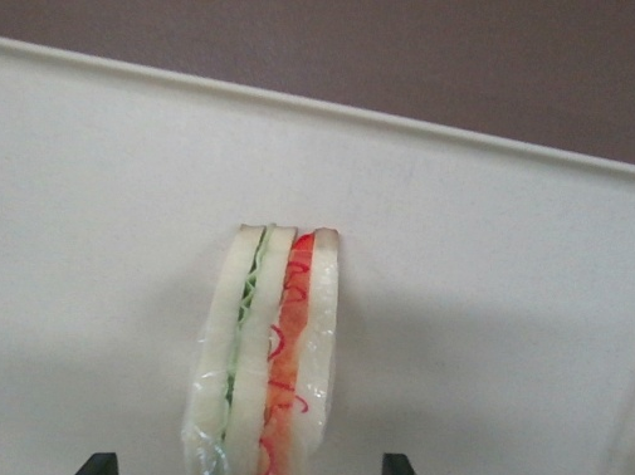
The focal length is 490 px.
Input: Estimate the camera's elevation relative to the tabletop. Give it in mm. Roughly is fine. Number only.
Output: 225
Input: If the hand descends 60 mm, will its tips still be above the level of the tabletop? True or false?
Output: true
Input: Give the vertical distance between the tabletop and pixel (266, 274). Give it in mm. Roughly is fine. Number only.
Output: 41
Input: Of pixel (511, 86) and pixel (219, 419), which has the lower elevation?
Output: pixel (511, 86)
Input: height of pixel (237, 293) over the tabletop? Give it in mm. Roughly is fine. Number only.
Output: 48
